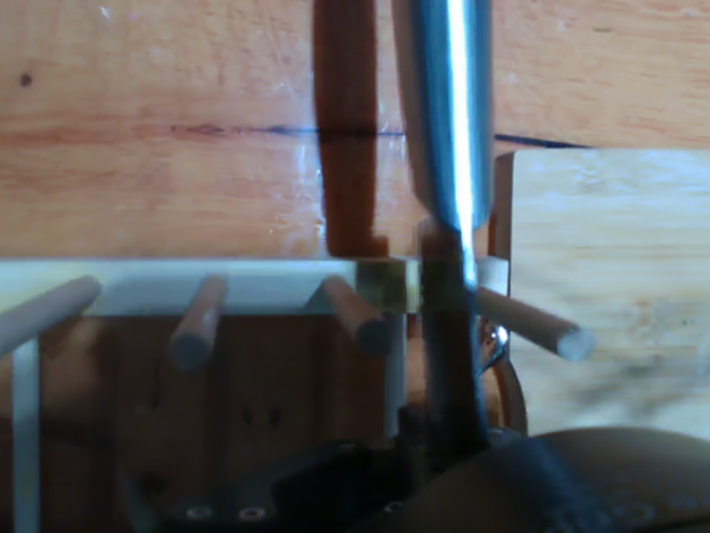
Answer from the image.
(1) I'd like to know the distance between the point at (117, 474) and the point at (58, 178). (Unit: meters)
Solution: ~0.112 metres.
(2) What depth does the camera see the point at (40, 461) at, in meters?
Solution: ~0.243 metres.
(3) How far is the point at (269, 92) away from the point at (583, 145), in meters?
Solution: ~0.123 metres.
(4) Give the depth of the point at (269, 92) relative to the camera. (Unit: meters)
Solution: ~0.247 metres.
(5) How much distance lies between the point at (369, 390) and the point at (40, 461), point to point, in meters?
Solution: ~0.125 metres.
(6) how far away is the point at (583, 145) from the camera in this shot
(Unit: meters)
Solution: ~0.266 metres.
